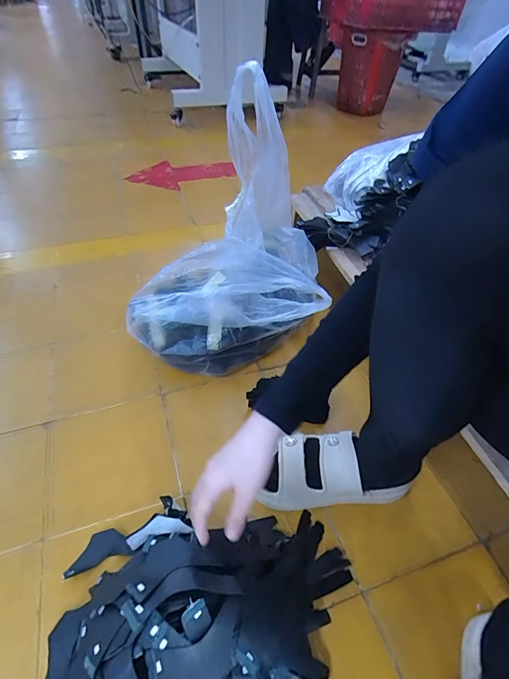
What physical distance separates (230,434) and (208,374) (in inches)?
4.91

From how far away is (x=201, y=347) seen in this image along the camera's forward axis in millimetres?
684

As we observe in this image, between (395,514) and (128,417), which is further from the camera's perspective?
(128,417)

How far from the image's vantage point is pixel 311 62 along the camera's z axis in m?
2.097

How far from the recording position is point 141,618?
0.379 meters

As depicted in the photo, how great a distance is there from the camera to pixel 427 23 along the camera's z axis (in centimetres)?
160.6

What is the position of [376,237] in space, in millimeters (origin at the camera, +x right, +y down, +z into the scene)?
(270, -226, 818)

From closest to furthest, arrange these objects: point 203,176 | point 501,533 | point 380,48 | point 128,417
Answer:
point 501,533
point 128,417
point 203,176
point 380,48

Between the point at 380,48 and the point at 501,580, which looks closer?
the point at 501,580

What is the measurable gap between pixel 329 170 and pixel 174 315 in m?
1.653

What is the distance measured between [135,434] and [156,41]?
261.6 cm

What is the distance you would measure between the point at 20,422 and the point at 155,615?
0.429 metres

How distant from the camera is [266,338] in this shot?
2.390 feet

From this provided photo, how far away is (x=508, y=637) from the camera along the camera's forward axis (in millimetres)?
360

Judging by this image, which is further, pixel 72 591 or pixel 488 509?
pixel 488 509

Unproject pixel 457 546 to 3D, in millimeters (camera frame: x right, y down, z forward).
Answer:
(296, 302, 538)

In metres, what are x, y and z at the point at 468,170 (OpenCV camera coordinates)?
(0.140, -0.111, 0.241)

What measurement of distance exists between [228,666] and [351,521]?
0.255m

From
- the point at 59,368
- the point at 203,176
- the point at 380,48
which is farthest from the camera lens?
the point at 380,48

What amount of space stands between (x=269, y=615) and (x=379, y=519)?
0.228 metres

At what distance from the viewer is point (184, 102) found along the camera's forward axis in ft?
5.634

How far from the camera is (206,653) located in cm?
37.9

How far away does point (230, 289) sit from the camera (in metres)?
0.656
